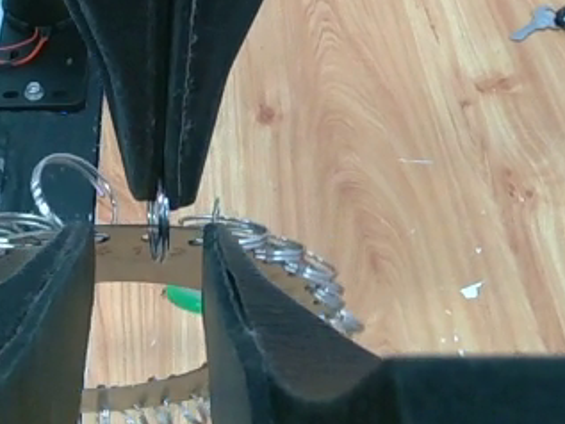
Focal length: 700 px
From where this photo was taken, how far away is pixel <401, 244>?
(A) 0.220 metres
(B) 0.908 metres
(C) 0.447 metres
(D) 0.108 metres
Answer:
(C)
From where this photo was taken, how far away is pixel <152, 104>?
(A) 0.117 metres
(B) 0.067 metres
Answer:
(A)
From where this photo was taken, how far away is pixel <273, 24>?
(A) 0.535 metres
(B) 0.277 metres
Answer:
(A)
From where this photo was taken, how far away is pixel <188, 31>?
(A) 0.104 metres
(B) 0.050 metres
Answer:
(A)
From where this photo was taken, how far away is pixel <50, 385>?
(A) 0.092 metres
(B) 0.045 metres
(C) 0.190 metres
Answer:
(A)
From where this photo was taken, how far away is pixel <289, 214>?
(A) 0.263 metres
(B) 0.450 metres
(C) 0.154 metres
Answer:
(B)
At what distance from the camera does pixel <157, 371> appear?
(A) 0.389 metres
(B) 0.265 metres
Answer:
(A)
